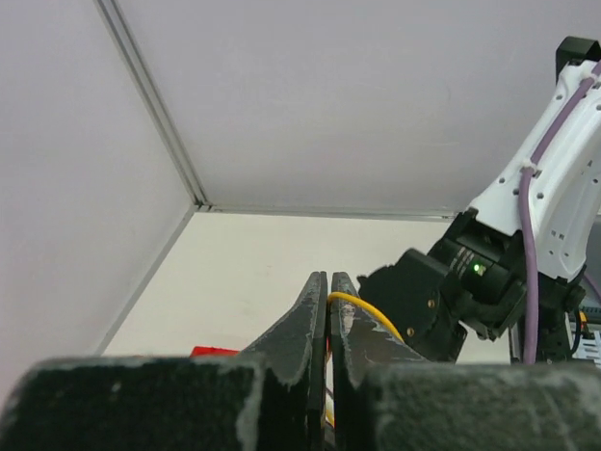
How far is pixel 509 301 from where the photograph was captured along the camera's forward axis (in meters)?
0.307

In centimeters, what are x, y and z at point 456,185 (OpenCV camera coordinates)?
(33.4, -8.6, 86.9)

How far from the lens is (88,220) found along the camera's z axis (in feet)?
2.604

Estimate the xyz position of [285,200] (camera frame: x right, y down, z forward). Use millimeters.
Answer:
(-35, -61, 1036)

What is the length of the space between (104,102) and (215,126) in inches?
8.61

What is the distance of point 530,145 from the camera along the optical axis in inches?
13.64

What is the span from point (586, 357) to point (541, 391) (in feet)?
2.329

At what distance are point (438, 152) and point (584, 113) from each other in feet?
1.657

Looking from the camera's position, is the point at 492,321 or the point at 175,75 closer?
the point at 492,321

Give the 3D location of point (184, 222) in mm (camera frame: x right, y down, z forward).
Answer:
(-279, -8, 1037)

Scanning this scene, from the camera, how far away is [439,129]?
2.609 ft

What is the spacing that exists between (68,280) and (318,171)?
53.0 cm

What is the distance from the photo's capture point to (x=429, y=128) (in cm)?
79.9

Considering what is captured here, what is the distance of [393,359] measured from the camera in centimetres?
7.4

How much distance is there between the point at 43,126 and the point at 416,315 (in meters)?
0.695

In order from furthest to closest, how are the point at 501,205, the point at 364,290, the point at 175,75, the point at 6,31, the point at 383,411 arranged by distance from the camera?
the point at 175,75
the point at 6,31
the point at 501,205
the point at 364,290
the point at 383,411

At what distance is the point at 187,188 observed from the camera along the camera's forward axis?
106.6 centimetres

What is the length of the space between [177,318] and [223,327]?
0.331 feet

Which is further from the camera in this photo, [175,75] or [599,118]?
[175,75]

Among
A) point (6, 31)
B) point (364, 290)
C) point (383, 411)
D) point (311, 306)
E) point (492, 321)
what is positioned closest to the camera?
point (383, 411)

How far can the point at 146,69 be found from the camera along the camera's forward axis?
0.879 m

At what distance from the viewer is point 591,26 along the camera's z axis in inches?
23.91

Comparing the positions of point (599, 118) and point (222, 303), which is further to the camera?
point (222, 303)
